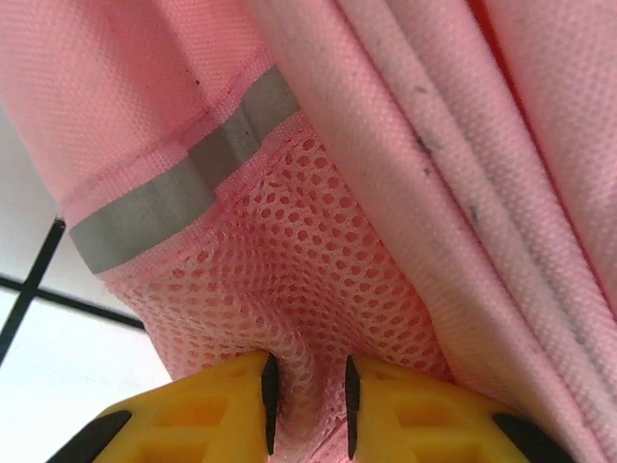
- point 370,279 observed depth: 8.0 cm
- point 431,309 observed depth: 7.2 cm
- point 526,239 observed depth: 5.6 cm
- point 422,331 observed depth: 8.1 cm
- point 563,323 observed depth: 5.8 cm
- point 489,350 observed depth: 6.5 cm
